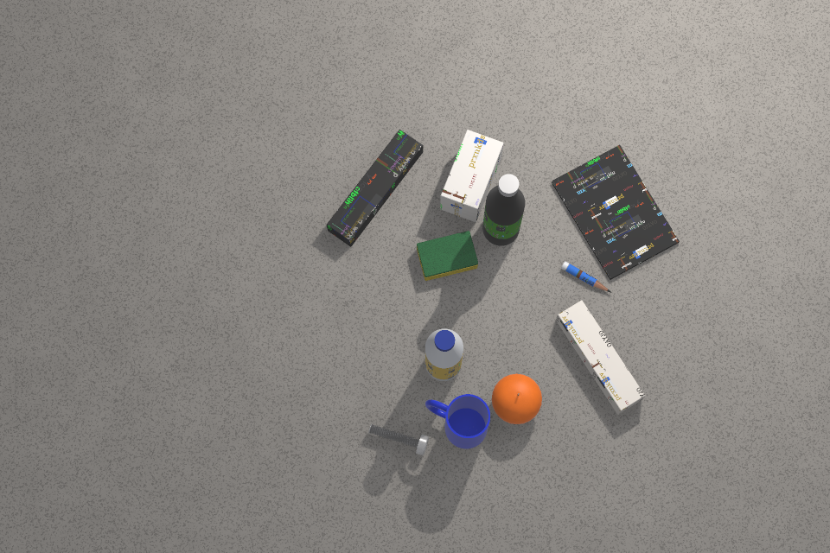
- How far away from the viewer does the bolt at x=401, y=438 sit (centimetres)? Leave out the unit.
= 232
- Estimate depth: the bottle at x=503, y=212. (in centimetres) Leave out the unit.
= 226
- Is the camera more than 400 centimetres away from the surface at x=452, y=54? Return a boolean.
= false
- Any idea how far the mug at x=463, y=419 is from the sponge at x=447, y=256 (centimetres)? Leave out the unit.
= 26
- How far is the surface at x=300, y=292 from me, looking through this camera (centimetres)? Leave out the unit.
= 240
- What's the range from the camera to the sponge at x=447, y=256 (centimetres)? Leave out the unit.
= 238
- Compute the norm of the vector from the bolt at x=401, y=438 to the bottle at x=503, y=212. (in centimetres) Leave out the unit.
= 38
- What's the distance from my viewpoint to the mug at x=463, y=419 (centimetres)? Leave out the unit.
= 234
